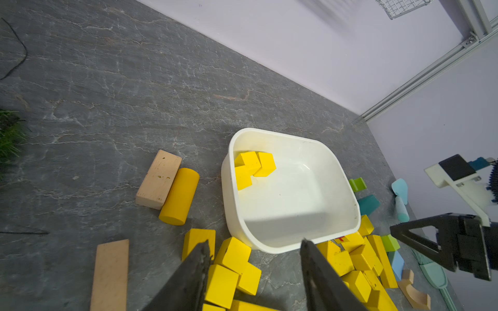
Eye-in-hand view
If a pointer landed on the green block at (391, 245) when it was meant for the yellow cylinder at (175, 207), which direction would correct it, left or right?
left

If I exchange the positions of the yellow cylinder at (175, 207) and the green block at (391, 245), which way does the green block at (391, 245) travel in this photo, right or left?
left

